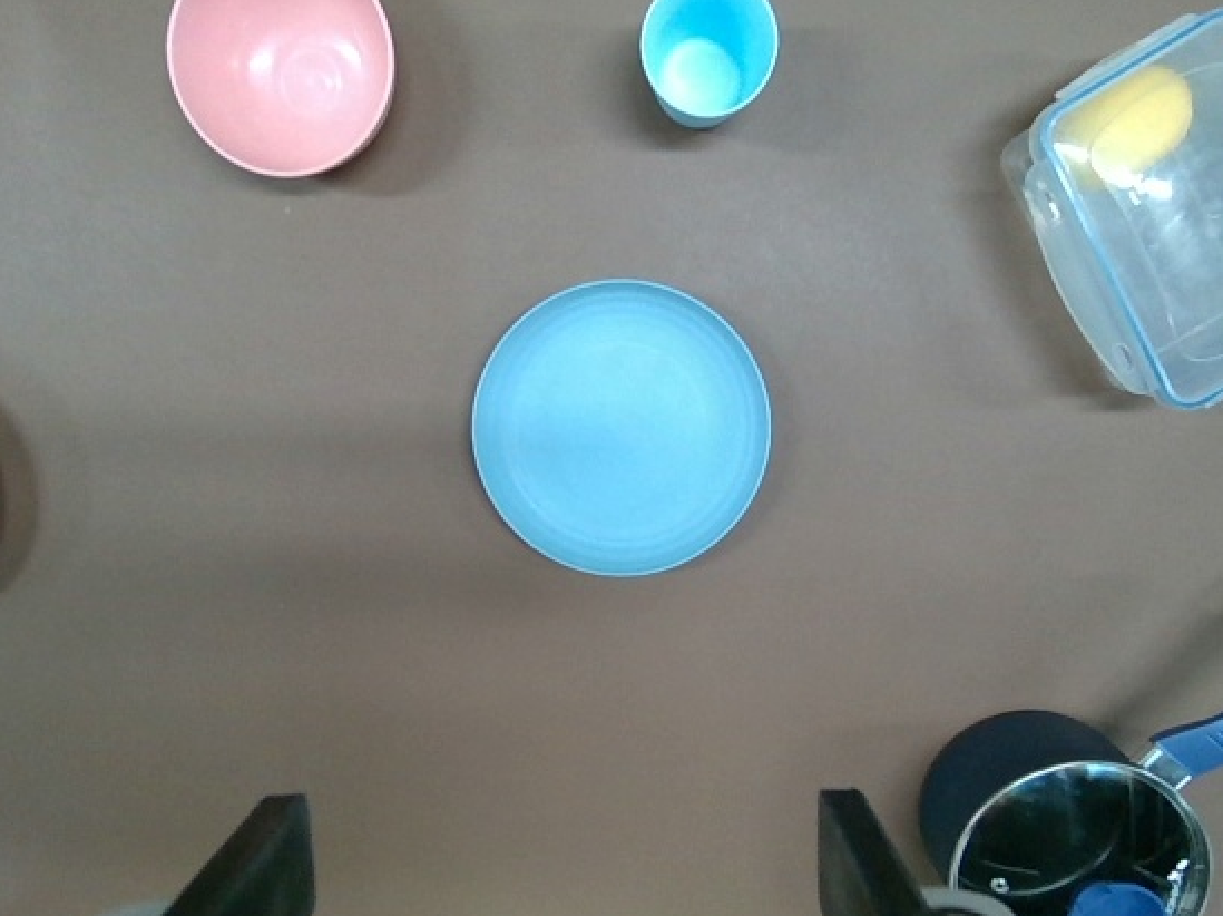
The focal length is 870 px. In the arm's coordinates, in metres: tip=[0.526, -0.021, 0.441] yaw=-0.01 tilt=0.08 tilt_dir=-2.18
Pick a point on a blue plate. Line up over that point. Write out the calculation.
Blue plate: at (622, 424)
Where the gripper would land: (632, 458)
Gap right in the image ≈ -0.007 m
Gap up in the image ≈ 0.023 m
Image right, in the arm's axes = (cos(yaw), sin(yaw)) = (cos(-0.01), sin(-0.01)) = (1.000, -0.010)
Image up, in the arm's axes = (-sin(yaw), cos(yaw)) = (0.010, 1.000)
Move = gap right × image right + gap up × image up = -0.007 × (1.000, -0.010) + 0.023 × (0.010, 1.000) = (-0.007, 0.023) m
New position = tip + move = (0.526, -0.021) + (-0.007, 0.023) = (0.519, 0.002) m
Distance to move = √((-0.007)² + 0.023²) = 0.024 m
Lined up before the move (within 0.02 m)? 0.024 ≥ 0.02, so no
